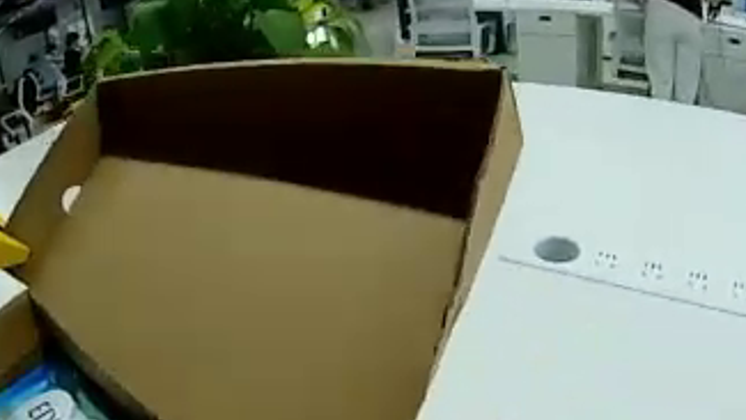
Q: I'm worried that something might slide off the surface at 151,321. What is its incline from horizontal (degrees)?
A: Roughly 32°.
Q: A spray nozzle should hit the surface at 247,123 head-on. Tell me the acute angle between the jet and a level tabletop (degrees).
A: Roughly 8°.
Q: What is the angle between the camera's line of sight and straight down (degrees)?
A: Roughly 63°.
